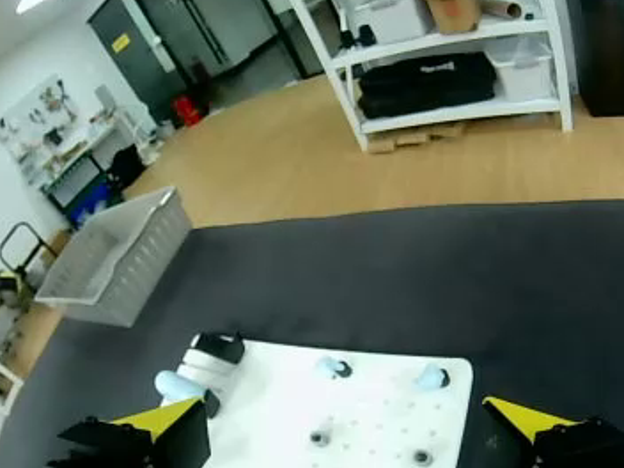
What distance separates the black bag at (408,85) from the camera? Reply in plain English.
About 175.9 cm from the camera.

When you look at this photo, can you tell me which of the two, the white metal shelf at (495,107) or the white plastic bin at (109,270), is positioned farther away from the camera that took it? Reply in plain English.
The farther one is the white metal shelf.

